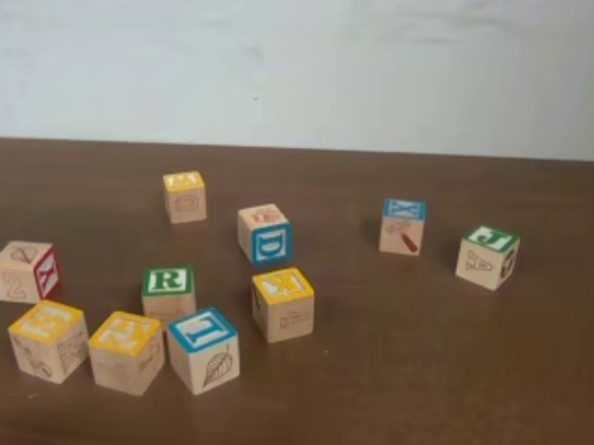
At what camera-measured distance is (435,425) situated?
32.2cm

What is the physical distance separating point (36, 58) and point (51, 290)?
0.31 m

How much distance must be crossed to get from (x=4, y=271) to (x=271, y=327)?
0.18 meters

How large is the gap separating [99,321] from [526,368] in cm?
26.7

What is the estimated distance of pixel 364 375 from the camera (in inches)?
13.94

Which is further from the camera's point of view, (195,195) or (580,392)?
(195,195)

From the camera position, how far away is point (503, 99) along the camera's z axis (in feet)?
2.02

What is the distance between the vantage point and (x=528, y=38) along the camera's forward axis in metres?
0.58

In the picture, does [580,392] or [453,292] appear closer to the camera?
[580,392]

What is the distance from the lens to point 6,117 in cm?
65.0

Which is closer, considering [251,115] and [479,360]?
[479,360]

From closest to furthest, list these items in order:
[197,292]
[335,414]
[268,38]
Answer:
[335,414] < [197,292] < [268,38]

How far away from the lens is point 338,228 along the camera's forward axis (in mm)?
504

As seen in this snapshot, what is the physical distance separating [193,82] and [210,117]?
0.136ft

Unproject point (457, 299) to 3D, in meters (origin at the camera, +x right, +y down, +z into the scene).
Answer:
(0.111, 0.053, 0.423)

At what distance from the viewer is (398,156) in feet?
2.08

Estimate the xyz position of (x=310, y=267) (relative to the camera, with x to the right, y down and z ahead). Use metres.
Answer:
(0.010, 0.034, 0.452)

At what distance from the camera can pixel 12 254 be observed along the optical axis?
39.6 cm

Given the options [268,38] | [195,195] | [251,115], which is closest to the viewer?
[195,195]

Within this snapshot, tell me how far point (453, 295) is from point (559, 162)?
0.29m

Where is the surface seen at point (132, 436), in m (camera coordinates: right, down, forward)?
(-0.085, 0.110, 0.306)

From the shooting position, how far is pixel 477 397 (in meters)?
0.34

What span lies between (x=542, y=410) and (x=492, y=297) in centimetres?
10.4
